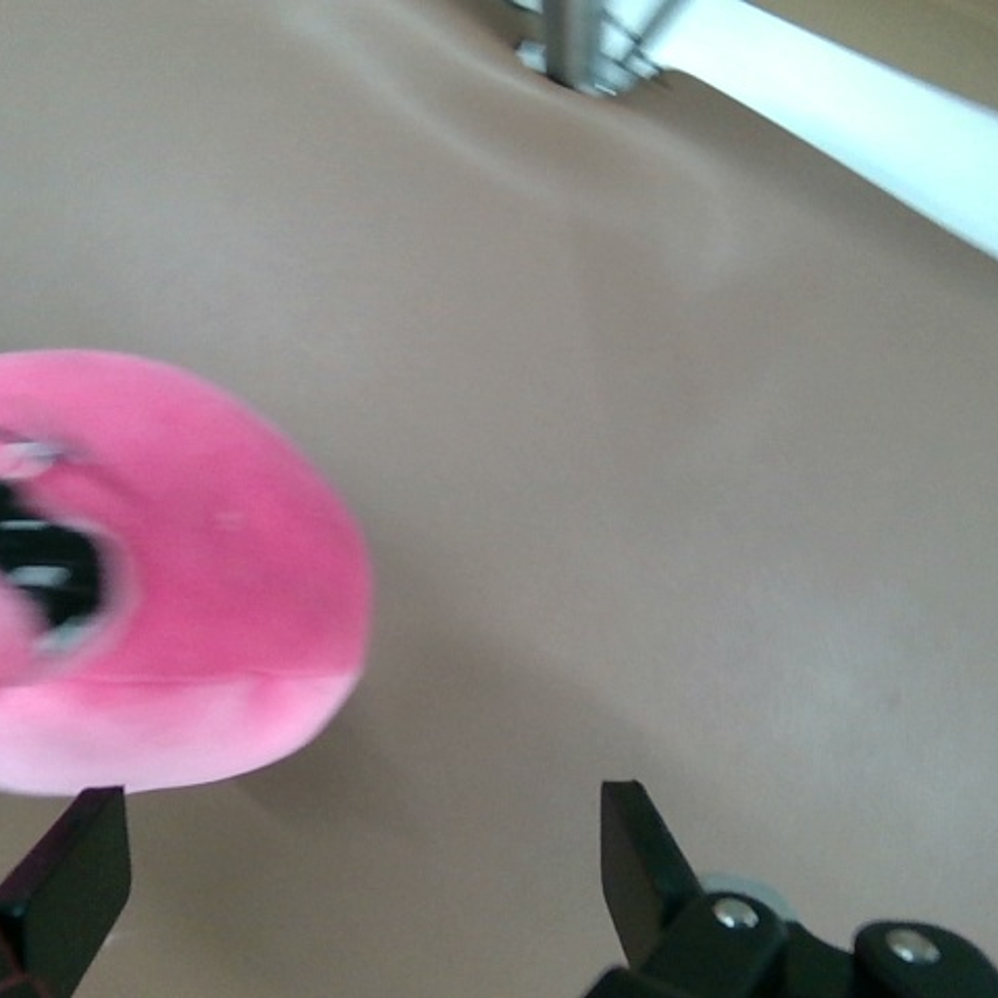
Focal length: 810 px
* **Wrist image vertical direction from the tool axis for the pink toy:** Up.
* **approach-axis distance from the fingertips to the pink toy:** 3.7 in.
* **the pink toy lateral side relative to the gripper:** Left.
